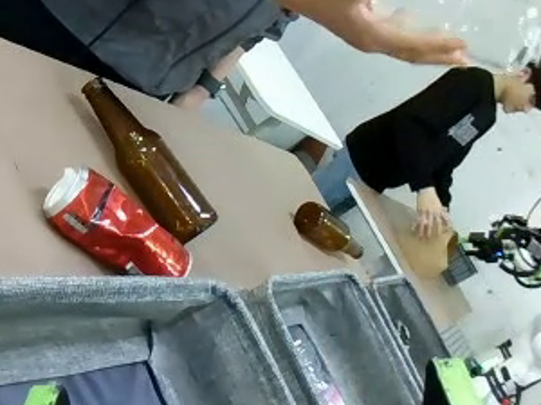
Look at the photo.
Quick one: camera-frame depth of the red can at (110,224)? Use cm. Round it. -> about 50 cm
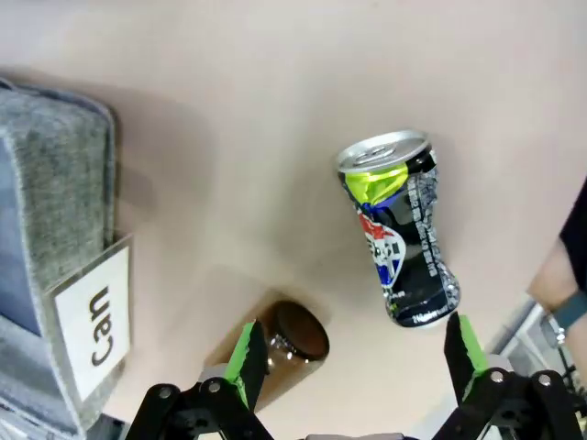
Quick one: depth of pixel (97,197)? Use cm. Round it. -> about 18 cm
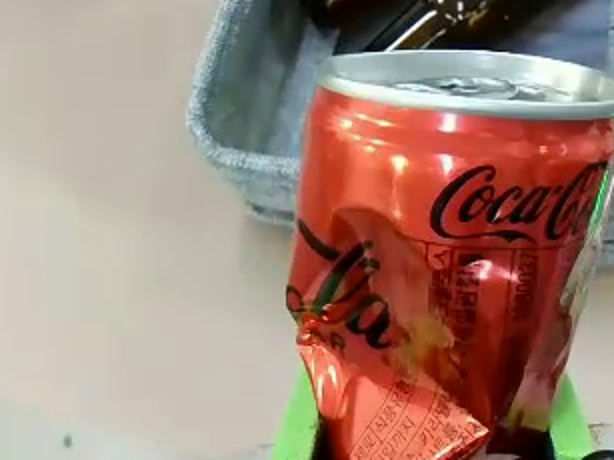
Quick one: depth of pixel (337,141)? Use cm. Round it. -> about 10 cm
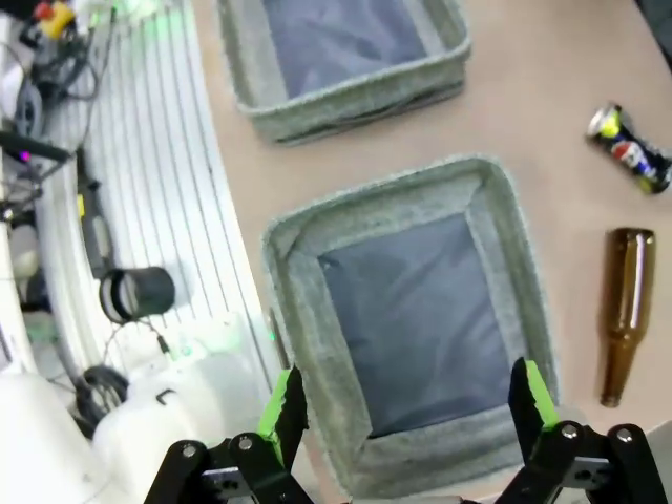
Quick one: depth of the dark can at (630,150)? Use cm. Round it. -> about 29 cm
